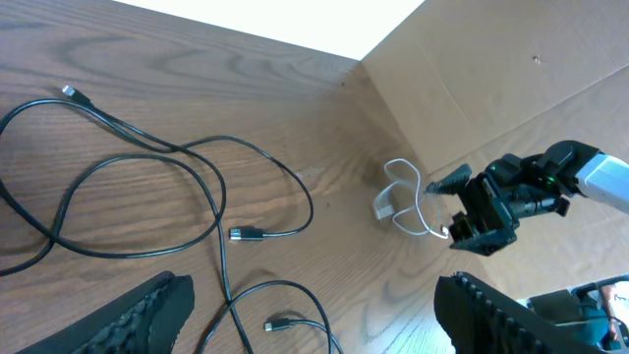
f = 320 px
| the spot at (467,166) depth | 52.4 cm |
| depth of the spot at (431,54) | 87.3 cm |
| point-to-point distance the spot at (479,249)–the spot at (462,335) | 45.4 cm |
| the spot at (479,249) z-depth | 49.1 cm |
| the spot at (467,166) distance from the spot at (180,84) | 45.9 cm |
